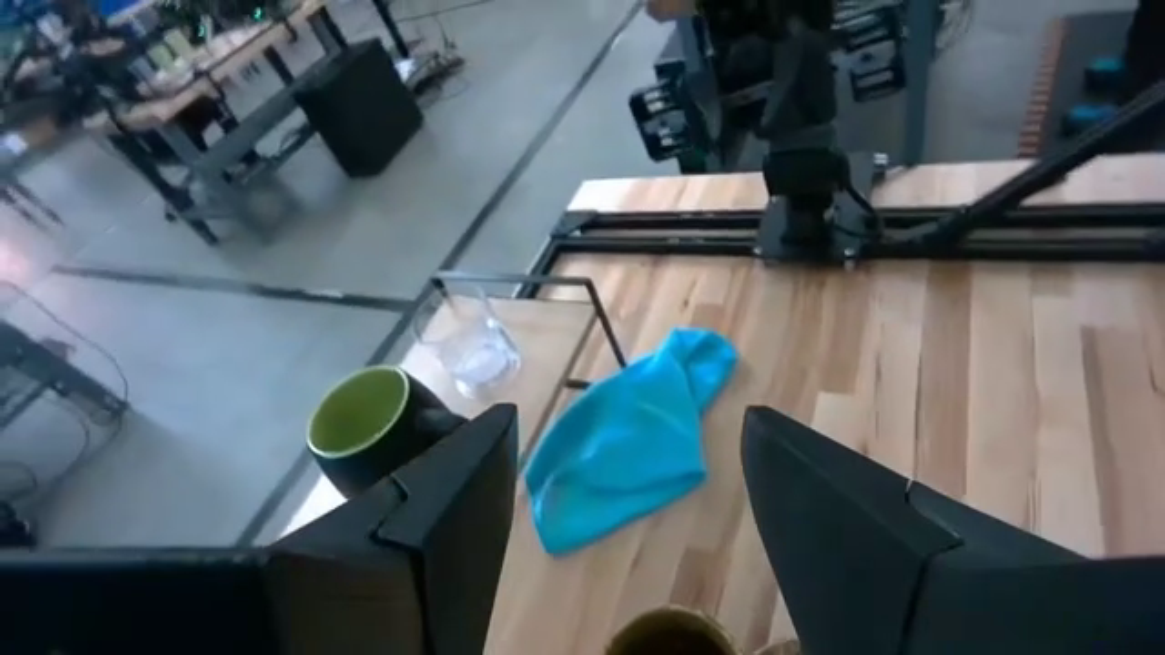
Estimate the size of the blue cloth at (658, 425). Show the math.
Physical span ≈ 25.6 cm
Opposite edges: (532, 512), (727, 379)
Span in the image = √((727 - 532)² + (512 - 379)²) = 236 px
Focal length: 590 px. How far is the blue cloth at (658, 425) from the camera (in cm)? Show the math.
Distance = focal length × physical span / span in the image = 590 × 25.6 / 236 = 64.0 cm
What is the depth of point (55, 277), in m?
4.03
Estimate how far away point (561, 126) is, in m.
3.21
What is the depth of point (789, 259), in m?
0.75
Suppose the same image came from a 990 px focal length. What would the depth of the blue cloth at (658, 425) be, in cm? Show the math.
Distance = focal length × physical span / span in the image = 990 × 25.6 / 236 = 107.4 cm
